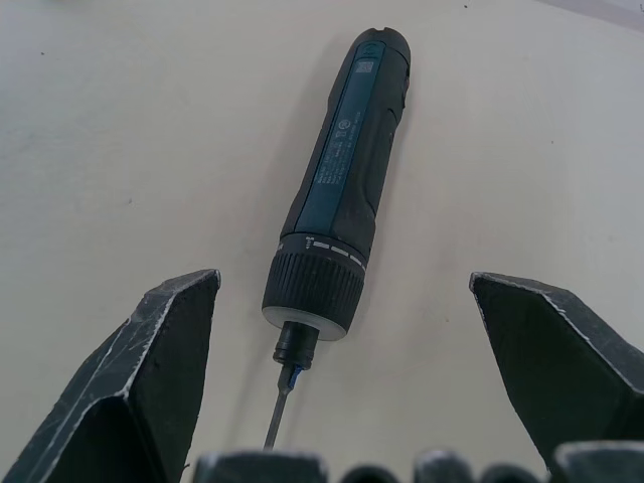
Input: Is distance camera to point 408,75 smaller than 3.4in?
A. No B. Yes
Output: A.
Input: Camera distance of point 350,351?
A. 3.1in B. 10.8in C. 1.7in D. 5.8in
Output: D.
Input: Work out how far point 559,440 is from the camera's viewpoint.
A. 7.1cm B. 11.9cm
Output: A.
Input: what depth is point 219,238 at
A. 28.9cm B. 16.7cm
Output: B.
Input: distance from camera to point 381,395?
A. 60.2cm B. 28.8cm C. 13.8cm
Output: C.
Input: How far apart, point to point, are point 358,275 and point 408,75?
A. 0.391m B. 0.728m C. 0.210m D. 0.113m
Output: D.
